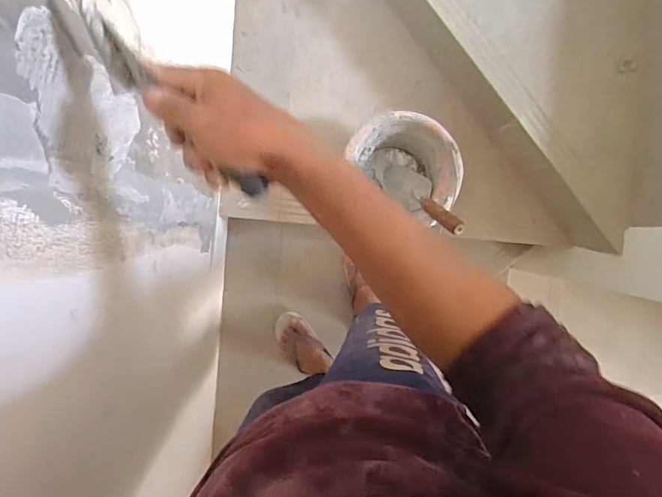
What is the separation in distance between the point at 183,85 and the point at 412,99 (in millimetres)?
812

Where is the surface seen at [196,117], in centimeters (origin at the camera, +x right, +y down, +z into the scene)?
(-9.1, -8.9, 31.1)

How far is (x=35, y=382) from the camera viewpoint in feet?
1.26

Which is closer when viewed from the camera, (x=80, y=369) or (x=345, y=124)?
(x=80, y=369)

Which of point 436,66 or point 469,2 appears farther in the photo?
point 436,66

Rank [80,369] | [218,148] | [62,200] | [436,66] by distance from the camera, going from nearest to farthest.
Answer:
[218,148]
[62,200]
[80,369]
[436,66]

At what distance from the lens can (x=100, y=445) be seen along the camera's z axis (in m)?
0.53

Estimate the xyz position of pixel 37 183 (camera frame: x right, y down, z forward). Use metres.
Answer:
(-0.231, -0.051, 0.364)

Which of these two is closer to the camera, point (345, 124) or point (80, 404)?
point (80, 404)

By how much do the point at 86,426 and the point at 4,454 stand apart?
14.2 cm

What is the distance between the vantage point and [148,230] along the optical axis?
0.62 metres

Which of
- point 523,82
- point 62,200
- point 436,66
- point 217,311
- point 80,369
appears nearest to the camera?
point 62,200

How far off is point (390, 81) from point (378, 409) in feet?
2.65

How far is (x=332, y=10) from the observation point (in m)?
1.01

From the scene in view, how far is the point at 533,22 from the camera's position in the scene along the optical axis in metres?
0.85

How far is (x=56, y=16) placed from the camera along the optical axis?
1.203ft

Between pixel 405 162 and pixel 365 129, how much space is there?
0.19m

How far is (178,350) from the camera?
2.729ft

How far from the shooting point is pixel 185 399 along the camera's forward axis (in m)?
0.95

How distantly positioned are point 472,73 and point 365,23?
257 millimetres

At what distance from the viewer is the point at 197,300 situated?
96.8cm

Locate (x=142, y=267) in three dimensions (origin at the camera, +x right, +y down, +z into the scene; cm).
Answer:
(-25.0, 2.5, 61.5)

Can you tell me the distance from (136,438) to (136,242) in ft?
0.94
